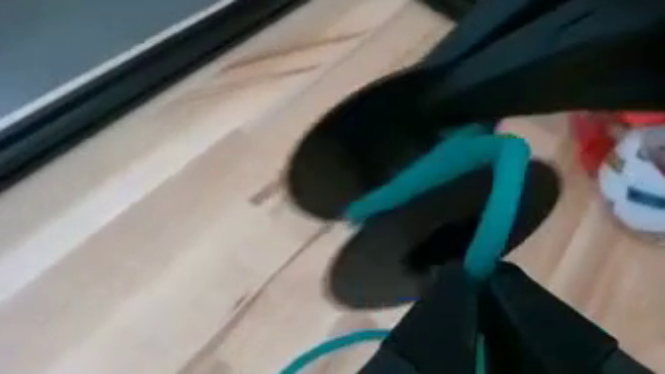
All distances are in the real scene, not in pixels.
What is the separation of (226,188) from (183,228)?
38mm

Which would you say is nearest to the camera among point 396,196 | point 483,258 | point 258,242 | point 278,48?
point 483,258

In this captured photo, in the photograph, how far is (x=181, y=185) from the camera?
0.39 meters

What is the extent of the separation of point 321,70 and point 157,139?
133 millimetres

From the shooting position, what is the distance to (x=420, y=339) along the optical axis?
2.92 inches

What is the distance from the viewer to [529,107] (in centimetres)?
16.2

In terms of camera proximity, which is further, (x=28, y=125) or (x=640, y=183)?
(x=640, y=183)

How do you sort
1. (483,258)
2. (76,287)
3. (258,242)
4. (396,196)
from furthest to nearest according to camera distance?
(258,242)
(76,287)
(396,196)
(483,258)

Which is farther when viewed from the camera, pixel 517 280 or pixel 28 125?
pixel 28 125

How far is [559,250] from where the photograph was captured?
0.41 m

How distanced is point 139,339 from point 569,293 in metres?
0.25

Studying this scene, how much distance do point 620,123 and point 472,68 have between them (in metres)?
0.32

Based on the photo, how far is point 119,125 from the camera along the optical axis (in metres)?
0.41

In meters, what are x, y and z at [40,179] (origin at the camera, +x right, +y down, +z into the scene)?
(-0.159, -0.004, 0.372)

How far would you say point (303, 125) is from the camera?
43.6 cm

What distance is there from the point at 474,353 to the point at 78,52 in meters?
1.65

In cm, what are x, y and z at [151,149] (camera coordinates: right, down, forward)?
(-10.7, -2.3, 39.9)

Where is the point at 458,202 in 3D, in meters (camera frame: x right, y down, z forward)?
(0.031, 0.004, 0.153)

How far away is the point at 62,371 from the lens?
0.31 meters

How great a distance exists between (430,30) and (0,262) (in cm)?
35.5

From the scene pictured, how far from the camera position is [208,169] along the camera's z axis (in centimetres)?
39.8

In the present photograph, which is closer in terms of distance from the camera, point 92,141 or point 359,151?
point 359,151

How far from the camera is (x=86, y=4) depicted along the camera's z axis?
5.516 ft
